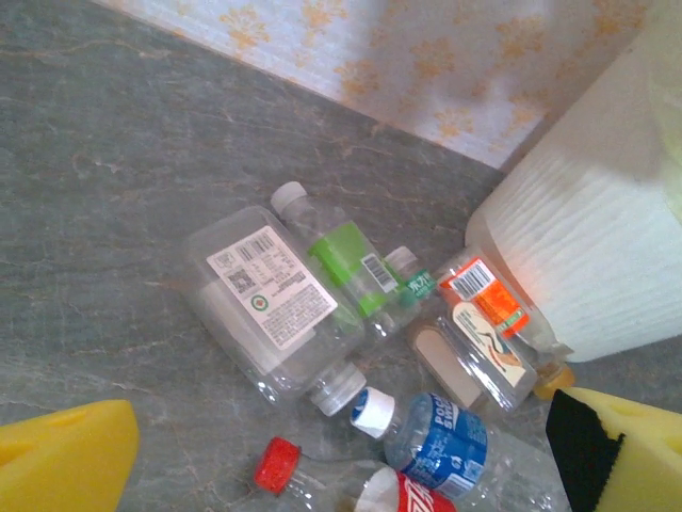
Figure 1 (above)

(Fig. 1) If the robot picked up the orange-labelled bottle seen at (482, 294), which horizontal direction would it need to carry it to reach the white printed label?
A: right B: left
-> B
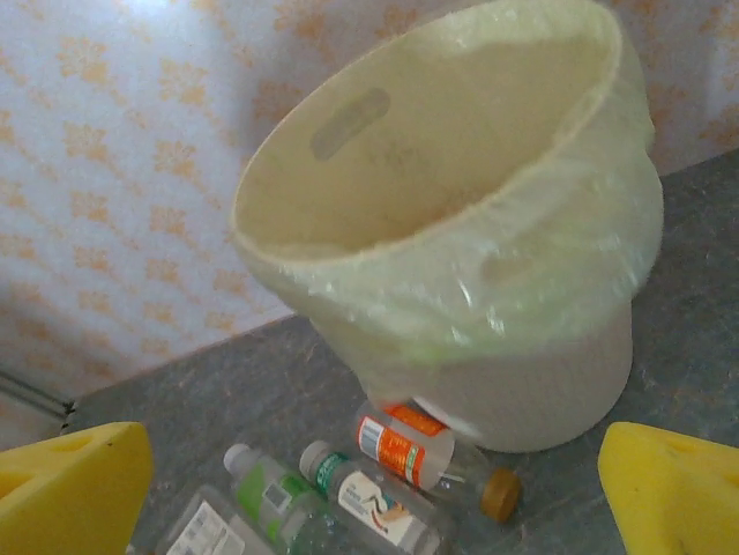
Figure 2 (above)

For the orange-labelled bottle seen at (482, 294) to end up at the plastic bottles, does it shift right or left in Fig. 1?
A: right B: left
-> B
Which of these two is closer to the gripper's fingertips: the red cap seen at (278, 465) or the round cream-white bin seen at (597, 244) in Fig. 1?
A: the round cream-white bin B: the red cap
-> B
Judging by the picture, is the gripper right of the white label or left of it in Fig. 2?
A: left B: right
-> B
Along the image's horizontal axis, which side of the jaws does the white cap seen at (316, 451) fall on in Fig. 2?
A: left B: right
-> A
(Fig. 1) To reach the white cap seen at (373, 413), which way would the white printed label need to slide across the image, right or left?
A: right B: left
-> A
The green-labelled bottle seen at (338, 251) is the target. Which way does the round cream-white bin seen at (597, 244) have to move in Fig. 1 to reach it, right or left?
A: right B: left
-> B
